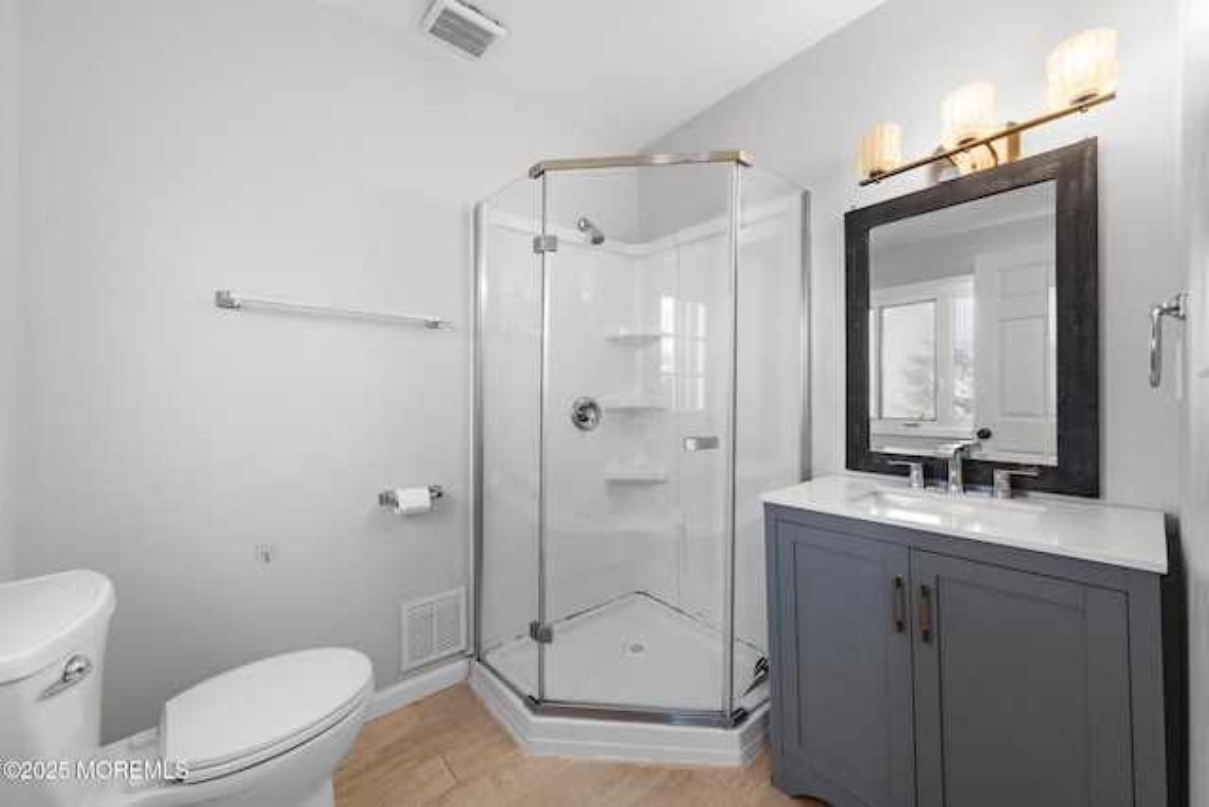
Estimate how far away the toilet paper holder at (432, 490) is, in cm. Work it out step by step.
Edge pixels: (378, 500), (444, 492)
True size ~ 25.4 cm
Size in the image = sqrt((444 - 378)**2 + (500 - 492)**2) = 66 px
Focal length ~ 490 px
Distance = focal length * true size / size in the image = 490 * 25.4 / 66 = 188.6 cm
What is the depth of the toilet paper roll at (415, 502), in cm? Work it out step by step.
Edge pixels: (395, 499), (432, 499)
True size ~ 14.0 cm
Size in the image = 432 - 395 = 37 px
Distance = focal length * true size / size in the image = 490 * 14.0 / 37 = 185.4 cm
